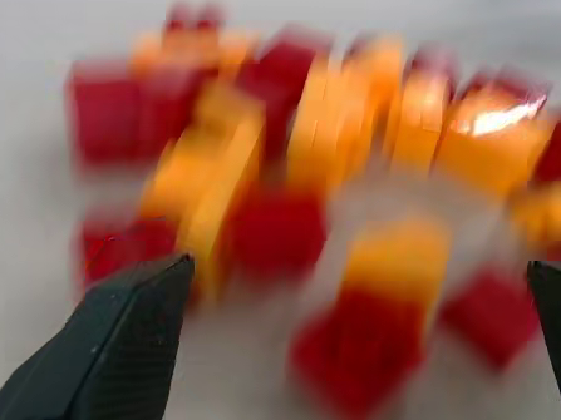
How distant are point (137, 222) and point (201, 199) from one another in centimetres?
2.2

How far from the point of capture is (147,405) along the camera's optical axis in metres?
0.076

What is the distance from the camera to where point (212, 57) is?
0.747 feet

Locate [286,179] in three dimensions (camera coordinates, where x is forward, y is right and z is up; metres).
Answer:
(0.206, 0.003, 0.012)

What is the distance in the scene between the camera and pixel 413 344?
0.147 meters

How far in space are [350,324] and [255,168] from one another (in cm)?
7.5

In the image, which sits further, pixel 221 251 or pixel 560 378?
pixel 221 251

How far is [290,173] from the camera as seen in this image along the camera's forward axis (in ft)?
0.663

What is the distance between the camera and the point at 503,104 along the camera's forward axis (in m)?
0.221

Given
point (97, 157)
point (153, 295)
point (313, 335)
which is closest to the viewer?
point (153, 295)

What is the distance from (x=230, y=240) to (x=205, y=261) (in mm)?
15

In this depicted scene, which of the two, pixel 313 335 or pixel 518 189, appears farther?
pixel 518 189

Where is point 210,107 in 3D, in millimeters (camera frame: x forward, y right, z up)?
(210, -28, 42)

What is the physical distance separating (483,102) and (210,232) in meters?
0.143

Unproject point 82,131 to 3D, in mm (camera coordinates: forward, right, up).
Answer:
(209, -79, 32)

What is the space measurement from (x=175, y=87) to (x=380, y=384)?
0.143m

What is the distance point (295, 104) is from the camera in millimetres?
214

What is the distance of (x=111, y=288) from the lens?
0.076 m

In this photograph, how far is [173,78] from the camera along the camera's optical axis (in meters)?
0.214

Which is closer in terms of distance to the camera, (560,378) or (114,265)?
(560,378)

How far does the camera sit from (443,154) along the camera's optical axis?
221 millimetres

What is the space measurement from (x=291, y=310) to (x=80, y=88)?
124 millimetres

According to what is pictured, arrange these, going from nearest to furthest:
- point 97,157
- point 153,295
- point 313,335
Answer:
point 153,295 → point 313,335 → point 97,157
